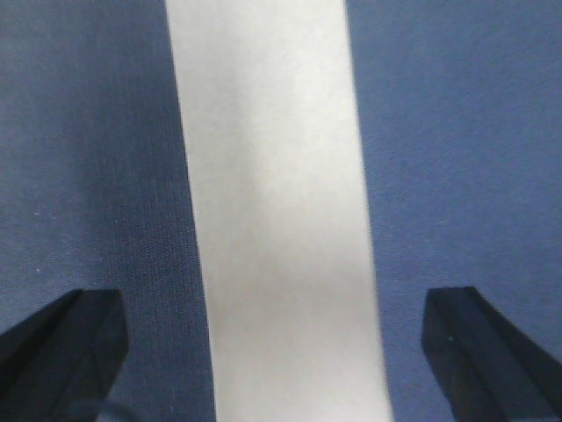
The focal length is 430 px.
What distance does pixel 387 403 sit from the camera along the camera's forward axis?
0.929 ft

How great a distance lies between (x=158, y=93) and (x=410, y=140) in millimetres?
170

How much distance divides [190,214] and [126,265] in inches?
2.08

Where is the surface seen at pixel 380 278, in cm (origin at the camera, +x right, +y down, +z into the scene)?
(7.1, 5.6, 28.3)

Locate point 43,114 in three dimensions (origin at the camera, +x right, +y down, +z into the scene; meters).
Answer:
(-0.147, -0.050, 0.282)

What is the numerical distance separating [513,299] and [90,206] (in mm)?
284

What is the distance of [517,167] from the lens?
29.4cm

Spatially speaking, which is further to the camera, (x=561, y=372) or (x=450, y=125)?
(x=450, y=125)

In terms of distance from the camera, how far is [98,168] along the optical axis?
0.926 feet

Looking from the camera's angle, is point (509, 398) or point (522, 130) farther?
point (522, 130)

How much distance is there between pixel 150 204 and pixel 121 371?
110 millimetres

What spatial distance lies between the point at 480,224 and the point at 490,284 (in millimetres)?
40

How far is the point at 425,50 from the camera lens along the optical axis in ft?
0.967

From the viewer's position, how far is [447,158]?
0.293 m

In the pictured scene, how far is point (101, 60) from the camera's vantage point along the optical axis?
0.933 feet

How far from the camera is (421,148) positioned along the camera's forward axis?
29.1 centimetres

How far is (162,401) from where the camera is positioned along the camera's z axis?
0.861 feet

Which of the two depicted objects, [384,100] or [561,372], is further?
[384,100]

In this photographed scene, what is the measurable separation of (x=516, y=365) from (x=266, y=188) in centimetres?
17.8

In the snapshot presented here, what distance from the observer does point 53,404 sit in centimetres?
7.5

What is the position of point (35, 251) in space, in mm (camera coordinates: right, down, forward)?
(-151, 38, 279)
